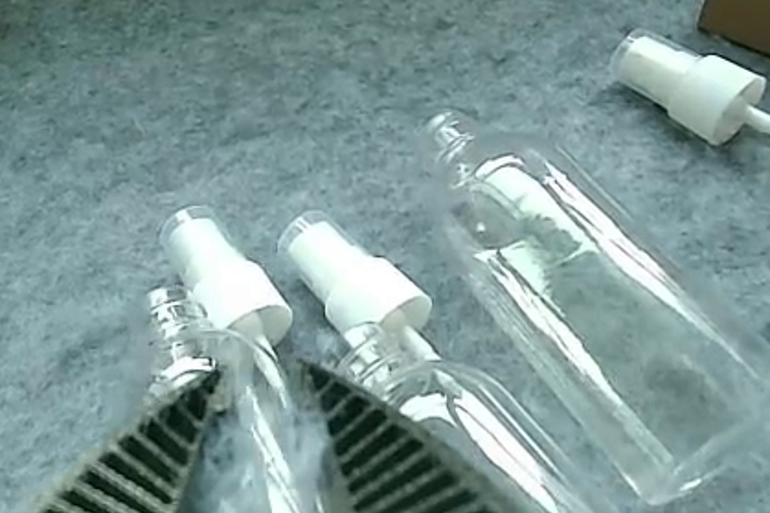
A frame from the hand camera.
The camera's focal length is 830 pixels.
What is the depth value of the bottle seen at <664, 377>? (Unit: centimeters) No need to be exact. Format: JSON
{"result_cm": 21}

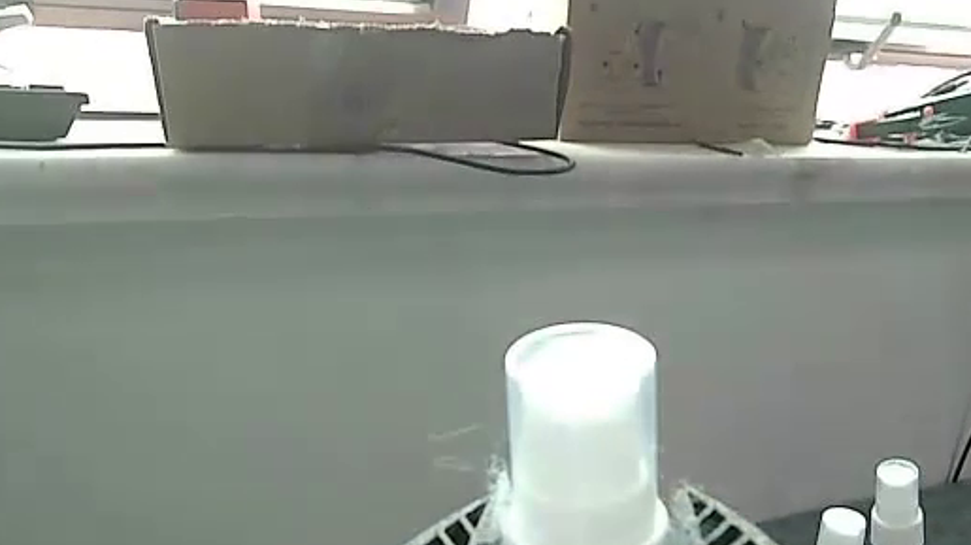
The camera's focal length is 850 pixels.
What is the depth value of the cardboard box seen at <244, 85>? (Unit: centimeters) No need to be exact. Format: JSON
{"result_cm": 36}

